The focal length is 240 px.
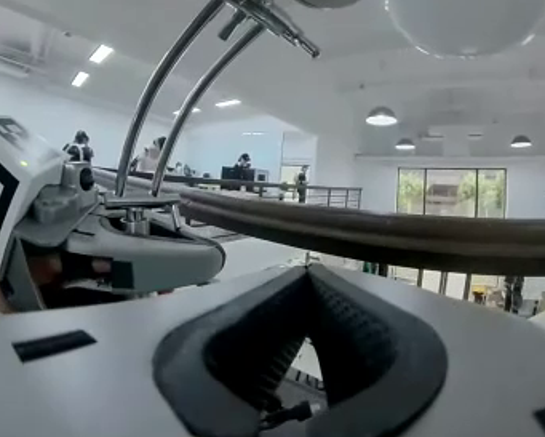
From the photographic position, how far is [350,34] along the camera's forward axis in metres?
3.134

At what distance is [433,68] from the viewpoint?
134.00 inches

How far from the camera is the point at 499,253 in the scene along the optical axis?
0.264 meters

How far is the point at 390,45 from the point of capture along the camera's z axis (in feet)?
10.320

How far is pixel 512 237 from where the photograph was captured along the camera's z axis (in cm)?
25.3

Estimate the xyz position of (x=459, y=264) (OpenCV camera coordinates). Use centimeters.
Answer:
(26.8, 8.5, 30.4)

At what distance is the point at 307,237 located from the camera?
1.534 ft

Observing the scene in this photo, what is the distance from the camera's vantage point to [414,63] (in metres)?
3.430

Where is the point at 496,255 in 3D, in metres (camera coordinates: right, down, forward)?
(0.308, 0.074, 0.267)

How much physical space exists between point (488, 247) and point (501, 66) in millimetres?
5333

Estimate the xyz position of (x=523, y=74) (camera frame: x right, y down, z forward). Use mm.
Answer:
(4896, -2442, 2611)

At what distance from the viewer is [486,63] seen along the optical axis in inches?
108.65

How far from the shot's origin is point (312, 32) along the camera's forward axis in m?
3.295
